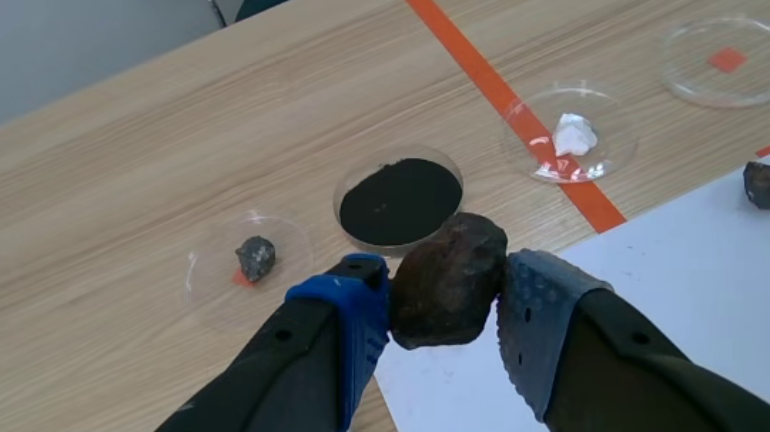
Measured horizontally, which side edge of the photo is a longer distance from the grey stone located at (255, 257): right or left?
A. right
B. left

A.

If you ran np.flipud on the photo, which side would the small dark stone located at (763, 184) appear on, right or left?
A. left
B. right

B.

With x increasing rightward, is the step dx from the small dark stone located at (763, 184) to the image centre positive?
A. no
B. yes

A.

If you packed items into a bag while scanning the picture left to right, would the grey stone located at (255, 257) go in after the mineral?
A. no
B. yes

A.

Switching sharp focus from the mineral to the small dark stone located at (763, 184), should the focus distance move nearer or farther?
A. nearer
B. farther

B.

